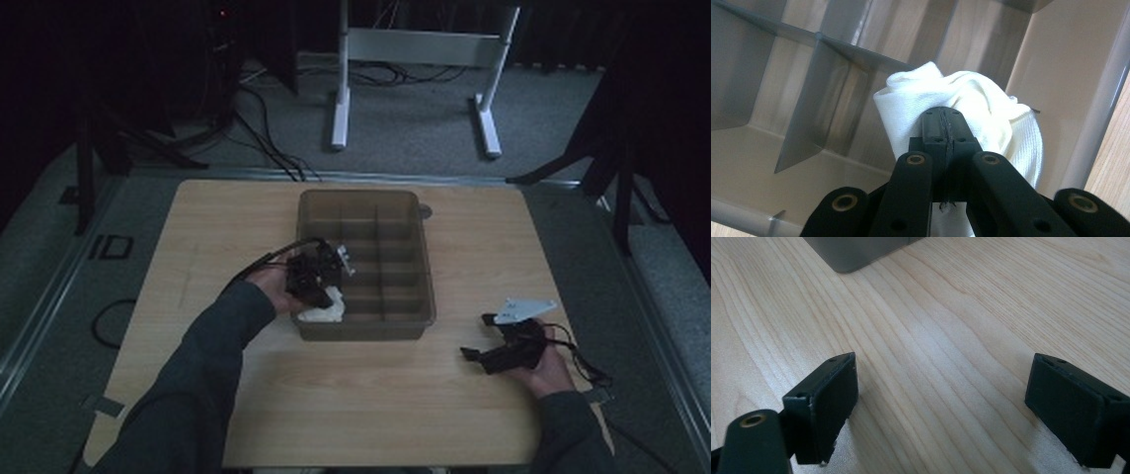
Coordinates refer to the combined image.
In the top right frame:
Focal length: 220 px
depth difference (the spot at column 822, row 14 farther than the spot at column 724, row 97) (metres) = 0.021
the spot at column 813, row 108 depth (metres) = 0.128
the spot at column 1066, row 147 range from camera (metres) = 0.084
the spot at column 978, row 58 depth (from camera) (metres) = 0.154
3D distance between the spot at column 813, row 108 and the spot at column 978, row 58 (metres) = 0.114
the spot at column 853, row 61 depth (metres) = 0.149
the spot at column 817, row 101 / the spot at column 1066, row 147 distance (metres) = 0.130
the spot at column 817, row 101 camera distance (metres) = 0.129
